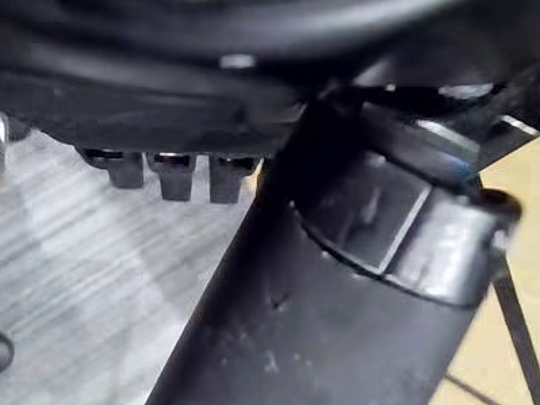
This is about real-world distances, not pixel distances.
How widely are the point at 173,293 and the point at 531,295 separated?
0.50m

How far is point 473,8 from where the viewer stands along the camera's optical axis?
5.2 cm

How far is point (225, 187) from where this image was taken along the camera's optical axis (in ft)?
0.44

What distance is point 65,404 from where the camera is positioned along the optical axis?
1.921ft

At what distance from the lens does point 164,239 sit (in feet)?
2.04

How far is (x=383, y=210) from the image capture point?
2.31 inches

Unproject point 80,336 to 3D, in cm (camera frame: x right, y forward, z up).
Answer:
(-29.8, 58.6, -21.0)

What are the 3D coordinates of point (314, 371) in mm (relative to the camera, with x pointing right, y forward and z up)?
(7, 58, -25)

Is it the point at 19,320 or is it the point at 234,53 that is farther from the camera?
the point at 19,320

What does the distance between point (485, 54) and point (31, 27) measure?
2.22 inches

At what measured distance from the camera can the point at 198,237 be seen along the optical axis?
2.108ft

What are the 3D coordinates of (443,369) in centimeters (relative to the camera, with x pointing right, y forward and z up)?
(2.8, 6.5, -2.7)

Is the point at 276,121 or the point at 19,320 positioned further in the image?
the point at 19,320

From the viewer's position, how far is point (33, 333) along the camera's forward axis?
560mm

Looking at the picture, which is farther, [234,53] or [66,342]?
[66,342]

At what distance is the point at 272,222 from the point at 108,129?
0.04 metres

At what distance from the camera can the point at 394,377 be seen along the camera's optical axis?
60 millimetres

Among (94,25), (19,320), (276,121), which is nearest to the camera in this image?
(94,25)

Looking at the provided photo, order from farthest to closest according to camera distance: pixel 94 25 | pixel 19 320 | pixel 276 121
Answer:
1. pixel 19 320
2. pixel 276 121
3. pixel 94 25

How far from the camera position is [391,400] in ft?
0.20

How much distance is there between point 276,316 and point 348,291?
1.1 cm

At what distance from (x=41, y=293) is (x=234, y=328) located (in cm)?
61.4

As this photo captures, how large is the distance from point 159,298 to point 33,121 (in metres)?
0.60
